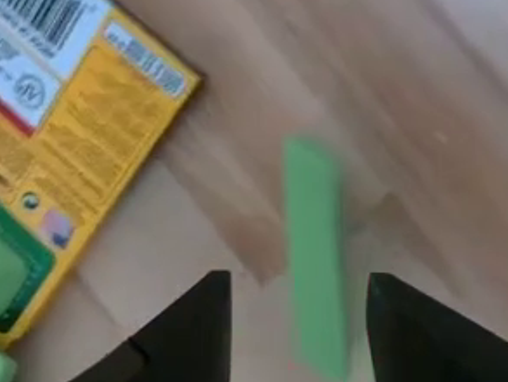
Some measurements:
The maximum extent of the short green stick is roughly 2.4 in.
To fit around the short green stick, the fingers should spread 0.5 in.
